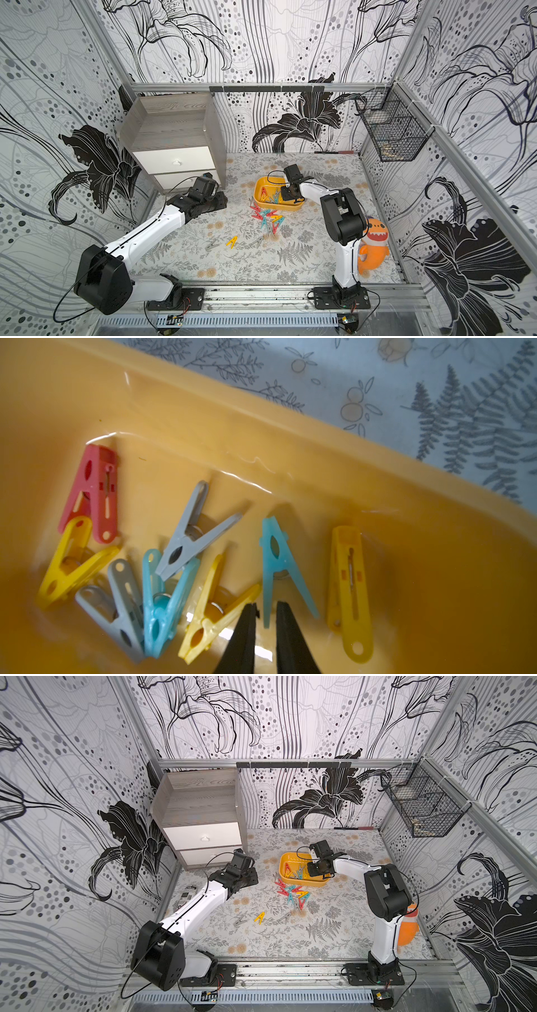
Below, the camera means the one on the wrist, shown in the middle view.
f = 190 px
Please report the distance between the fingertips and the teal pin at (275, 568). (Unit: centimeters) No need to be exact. Roughly 2 centimeters
